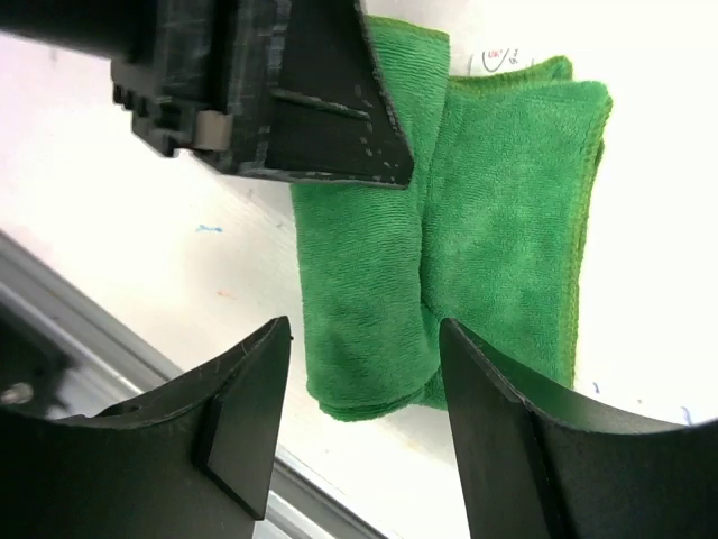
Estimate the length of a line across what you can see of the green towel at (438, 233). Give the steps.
Physical size ≈ 14.7 cm
Opposite edges: (415, 402), (460, 78)
Size in the image = √((460 - 415)² + (402 - 78)²) = 327 px
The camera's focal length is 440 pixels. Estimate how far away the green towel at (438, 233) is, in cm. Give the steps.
Depth = focal length × physical size / size in the image = 440 × 14.7 / 327 = 19.8 cm
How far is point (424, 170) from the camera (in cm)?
18.9
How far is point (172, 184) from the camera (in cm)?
24.8
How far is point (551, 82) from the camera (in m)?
0.18
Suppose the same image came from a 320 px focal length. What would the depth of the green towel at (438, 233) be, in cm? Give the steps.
Depth = focal length × physical size / size in the image = 320 × 14.7 / 327 = 14.4 cm
